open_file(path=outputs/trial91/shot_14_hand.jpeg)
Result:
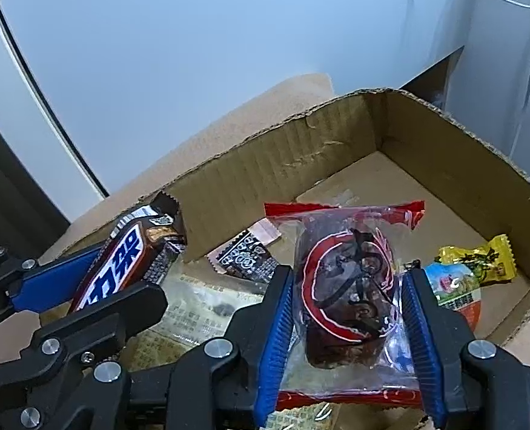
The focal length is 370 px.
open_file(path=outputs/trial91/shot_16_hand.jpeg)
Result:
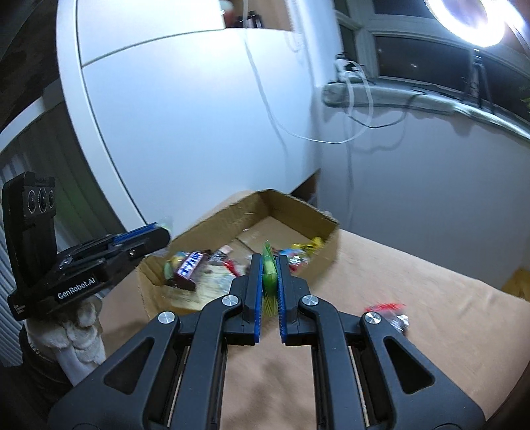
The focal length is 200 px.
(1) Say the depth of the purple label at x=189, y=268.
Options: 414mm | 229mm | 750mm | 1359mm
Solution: 229mm
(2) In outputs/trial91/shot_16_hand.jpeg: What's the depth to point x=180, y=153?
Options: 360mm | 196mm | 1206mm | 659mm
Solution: 360mm
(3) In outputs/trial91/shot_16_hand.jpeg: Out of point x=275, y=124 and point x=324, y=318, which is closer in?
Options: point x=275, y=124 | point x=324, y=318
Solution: point x=324, y=318
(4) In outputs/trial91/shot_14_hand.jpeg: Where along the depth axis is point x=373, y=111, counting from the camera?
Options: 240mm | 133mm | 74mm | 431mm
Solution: 240mm
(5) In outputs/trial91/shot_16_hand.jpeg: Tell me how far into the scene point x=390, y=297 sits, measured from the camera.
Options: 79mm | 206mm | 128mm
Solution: 206mm
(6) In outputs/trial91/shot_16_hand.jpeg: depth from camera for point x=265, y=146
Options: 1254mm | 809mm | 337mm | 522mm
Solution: 522mm
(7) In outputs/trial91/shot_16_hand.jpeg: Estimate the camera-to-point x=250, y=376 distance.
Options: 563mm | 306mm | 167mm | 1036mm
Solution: 167mm
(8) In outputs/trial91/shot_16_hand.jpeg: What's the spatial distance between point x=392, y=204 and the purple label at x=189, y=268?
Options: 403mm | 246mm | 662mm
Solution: 662mm
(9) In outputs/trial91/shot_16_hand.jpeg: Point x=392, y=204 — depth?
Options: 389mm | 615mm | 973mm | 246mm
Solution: 615mm
